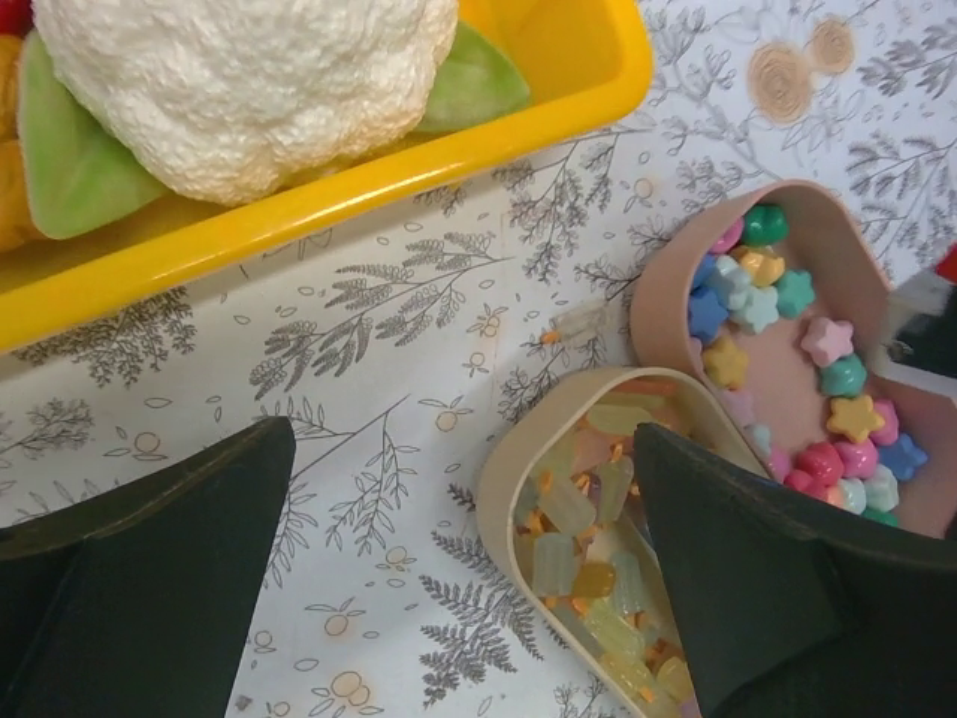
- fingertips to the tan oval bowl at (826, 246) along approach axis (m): 0.12
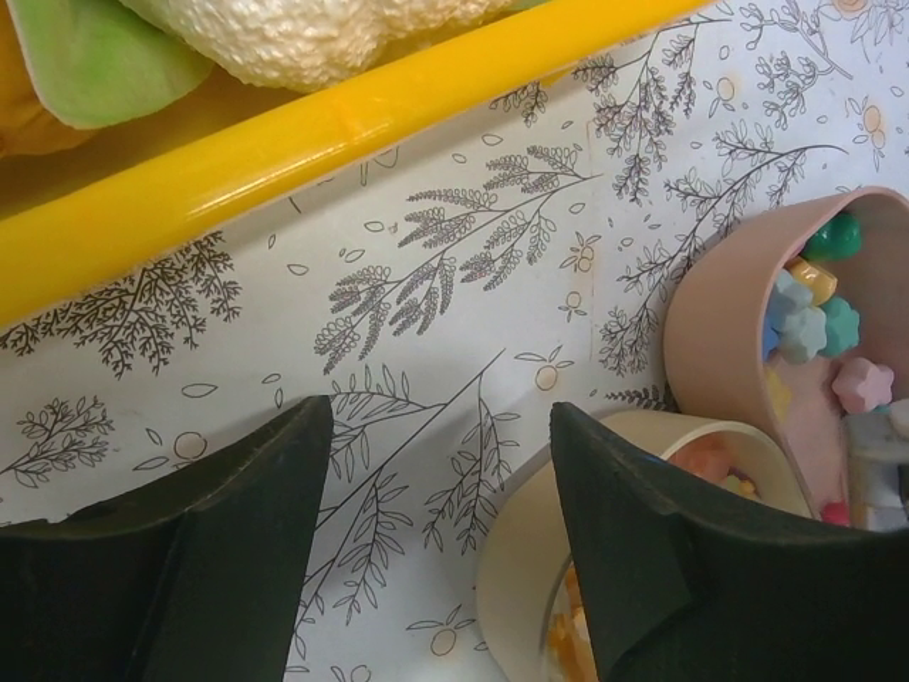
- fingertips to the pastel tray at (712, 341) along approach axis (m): 0.03
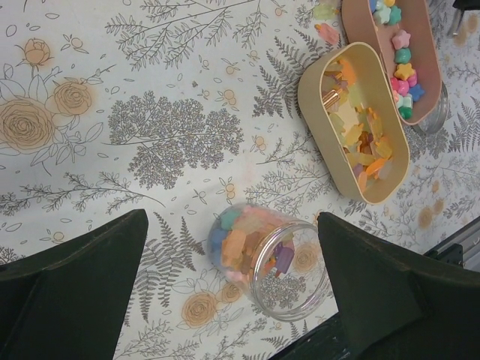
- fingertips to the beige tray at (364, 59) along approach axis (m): 0.24
